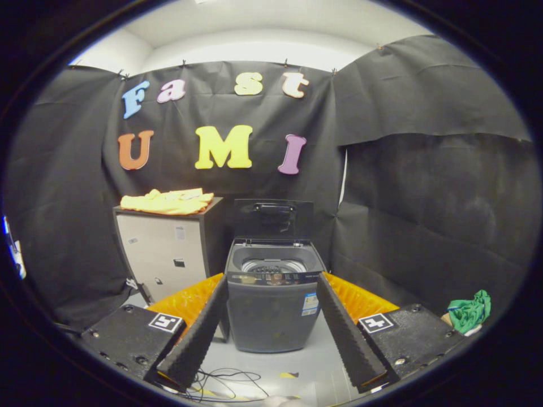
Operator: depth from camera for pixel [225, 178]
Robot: 44.1 inches
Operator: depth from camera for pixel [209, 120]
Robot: 39.2 inches
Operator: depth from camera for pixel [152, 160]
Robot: 39.3 inches
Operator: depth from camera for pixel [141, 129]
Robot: 36.2 inches
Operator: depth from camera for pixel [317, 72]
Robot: 38.3 inches
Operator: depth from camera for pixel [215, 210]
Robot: 27.3 inches
